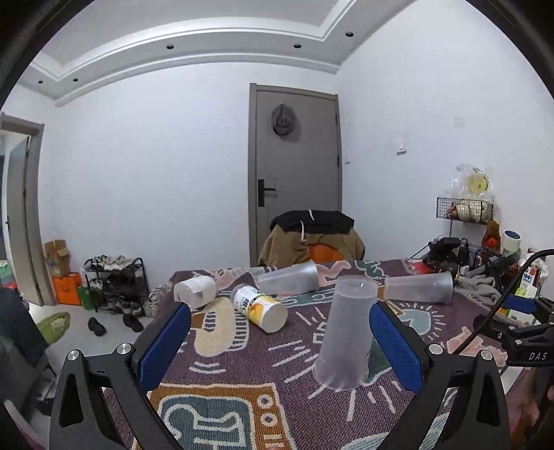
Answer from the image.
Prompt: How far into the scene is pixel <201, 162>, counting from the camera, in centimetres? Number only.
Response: 164.9

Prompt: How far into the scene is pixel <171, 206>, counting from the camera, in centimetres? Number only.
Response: 166.2

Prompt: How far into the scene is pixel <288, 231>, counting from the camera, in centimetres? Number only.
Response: 122.7

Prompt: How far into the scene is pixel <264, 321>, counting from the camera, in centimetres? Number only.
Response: 36.4

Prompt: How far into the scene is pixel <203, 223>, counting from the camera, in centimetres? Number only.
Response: 175.9

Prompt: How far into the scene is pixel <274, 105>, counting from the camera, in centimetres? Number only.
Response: 166.7

